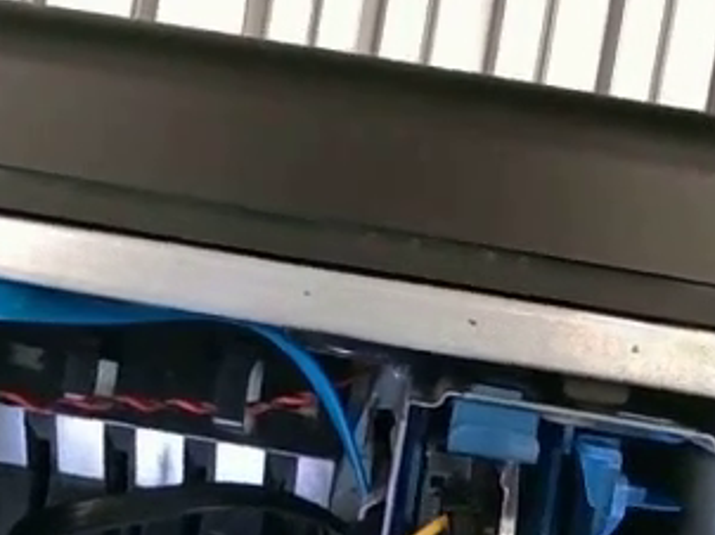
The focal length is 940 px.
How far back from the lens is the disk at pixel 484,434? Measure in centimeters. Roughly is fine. The disk at pixel 484,434 sits about 17 centimeters away.
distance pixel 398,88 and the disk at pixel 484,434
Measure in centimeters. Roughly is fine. 6 centimeters or so.
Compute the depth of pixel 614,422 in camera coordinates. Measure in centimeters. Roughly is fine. The camera is 17 centimeters from pixel 614,422.
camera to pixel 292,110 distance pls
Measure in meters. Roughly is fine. Depth: 0.16 meters.
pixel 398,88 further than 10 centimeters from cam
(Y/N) Y
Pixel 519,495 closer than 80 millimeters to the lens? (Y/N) N
